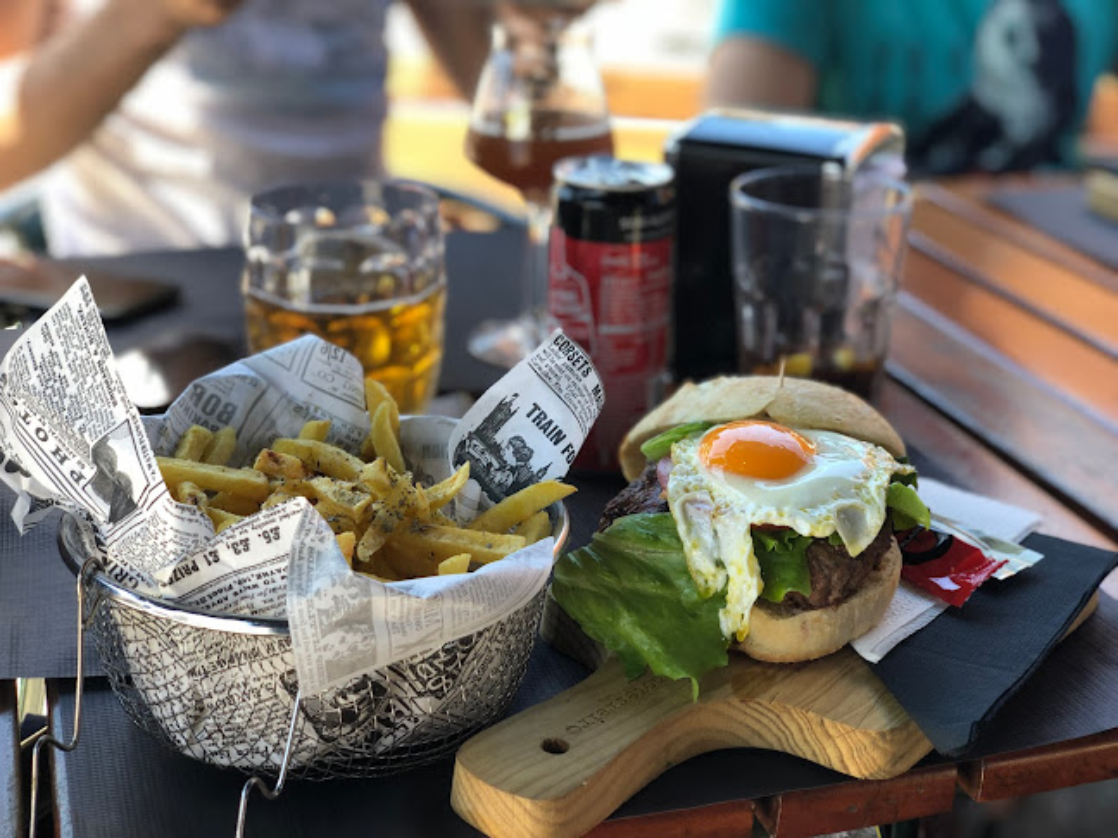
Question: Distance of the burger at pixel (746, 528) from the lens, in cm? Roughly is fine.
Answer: Roughly 71 centimeters

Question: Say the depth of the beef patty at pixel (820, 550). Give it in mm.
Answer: Roughly 720 millimeters

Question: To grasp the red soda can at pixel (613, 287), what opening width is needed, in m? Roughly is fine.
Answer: Roughly 0.06 meters

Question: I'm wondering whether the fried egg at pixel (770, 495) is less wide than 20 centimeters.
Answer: Yes

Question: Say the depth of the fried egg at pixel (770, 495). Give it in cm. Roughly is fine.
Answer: Roughly 72 centimeters

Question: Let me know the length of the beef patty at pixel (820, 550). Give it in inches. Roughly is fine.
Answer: Roughly 4 inches

